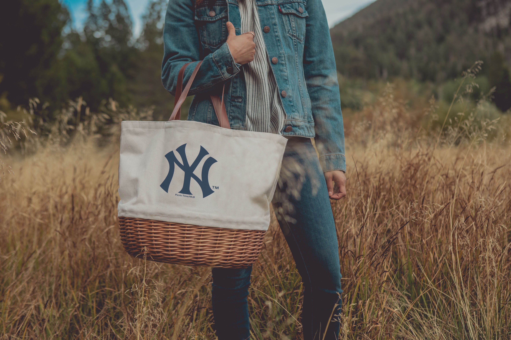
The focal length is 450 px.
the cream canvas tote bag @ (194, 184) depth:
1099 mm.
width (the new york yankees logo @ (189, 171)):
127 mm.
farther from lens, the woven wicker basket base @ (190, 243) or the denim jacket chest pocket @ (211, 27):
The denim jacket chest pocket.
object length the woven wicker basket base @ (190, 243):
344 mm.
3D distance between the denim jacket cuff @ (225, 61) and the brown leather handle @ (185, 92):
134 mm.
